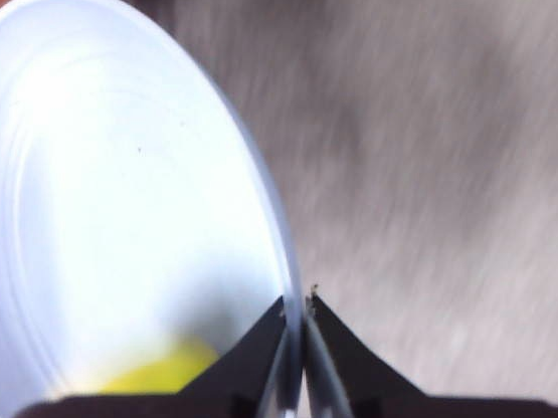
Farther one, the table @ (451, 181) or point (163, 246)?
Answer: the table @ (451, 181)
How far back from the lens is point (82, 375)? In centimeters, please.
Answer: 20.4 cm
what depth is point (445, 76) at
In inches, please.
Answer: 8.0 in
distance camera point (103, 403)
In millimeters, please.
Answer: 57 mm
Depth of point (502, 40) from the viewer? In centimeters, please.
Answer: 18.8 cm
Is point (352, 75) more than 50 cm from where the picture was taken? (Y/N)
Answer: N
